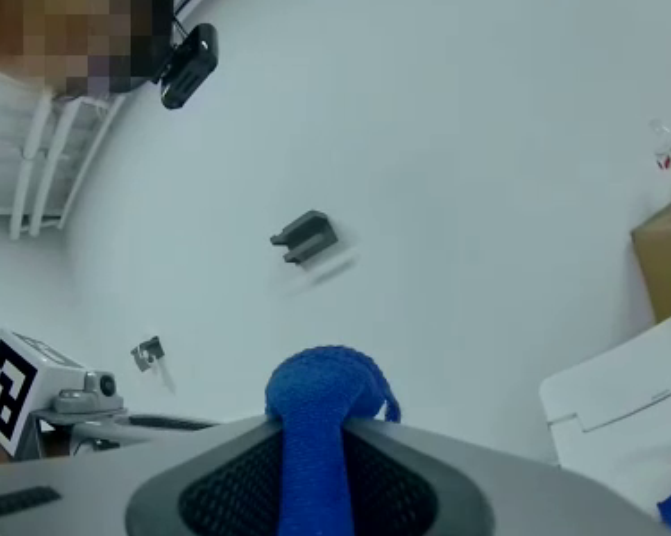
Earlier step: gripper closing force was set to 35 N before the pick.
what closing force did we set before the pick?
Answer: The closing force was set to 35 N.
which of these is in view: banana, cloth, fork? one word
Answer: Cloth
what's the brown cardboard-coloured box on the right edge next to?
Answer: It's next to the white box-like object at the lower right.
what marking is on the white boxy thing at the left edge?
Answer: It has a black and white blocky square marker on it.
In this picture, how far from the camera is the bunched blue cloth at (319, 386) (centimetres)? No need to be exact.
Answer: 10 centimeters
